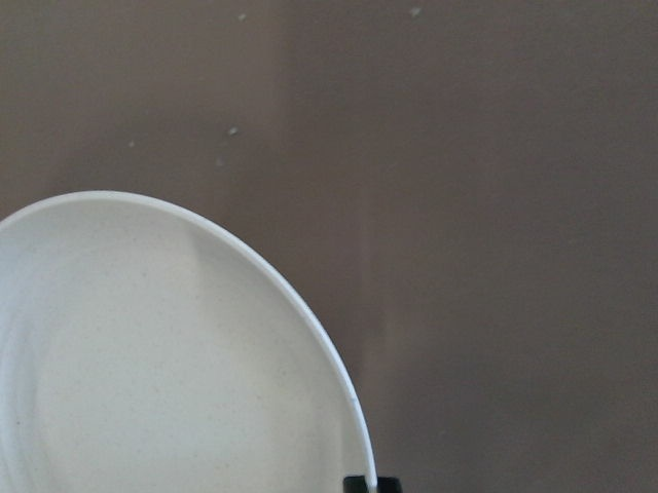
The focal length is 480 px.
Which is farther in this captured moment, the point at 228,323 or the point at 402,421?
the point at 402,421

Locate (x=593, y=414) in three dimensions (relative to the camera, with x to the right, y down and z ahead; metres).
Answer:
(0.106, 0.068, 0.191)

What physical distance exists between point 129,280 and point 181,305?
25 millimetres

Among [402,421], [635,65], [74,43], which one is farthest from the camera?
[74,43]

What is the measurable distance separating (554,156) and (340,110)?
89 mm

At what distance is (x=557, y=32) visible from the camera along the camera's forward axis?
177 mm

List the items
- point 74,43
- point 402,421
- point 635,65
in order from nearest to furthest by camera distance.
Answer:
point 635,65
point 402,421
point 74,43

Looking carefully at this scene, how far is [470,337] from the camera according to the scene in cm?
20.3

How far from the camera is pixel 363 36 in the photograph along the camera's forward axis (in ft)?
0.655

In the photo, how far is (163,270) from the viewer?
19.3 cm

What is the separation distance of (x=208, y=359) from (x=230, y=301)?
2.6 centimetres

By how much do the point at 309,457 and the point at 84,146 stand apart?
0.646 feet

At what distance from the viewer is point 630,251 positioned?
17.9 centimetres

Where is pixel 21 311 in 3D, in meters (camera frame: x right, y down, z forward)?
(-0.135, 0.029, 0.206)

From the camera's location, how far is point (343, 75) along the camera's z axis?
20.4 centimetres

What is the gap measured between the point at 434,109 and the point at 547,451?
0.150 meters

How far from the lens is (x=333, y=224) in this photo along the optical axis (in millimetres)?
216

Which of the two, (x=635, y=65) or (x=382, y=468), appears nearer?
(x=635, y=65)

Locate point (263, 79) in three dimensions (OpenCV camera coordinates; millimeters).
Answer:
(-30, -75, 217)

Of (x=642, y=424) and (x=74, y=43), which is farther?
(x=74, y=43)

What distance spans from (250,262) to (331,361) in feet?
0.167

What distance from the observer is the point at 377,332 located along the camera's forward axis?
0.708 ft

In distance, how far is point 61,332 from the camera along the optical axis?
208 mm
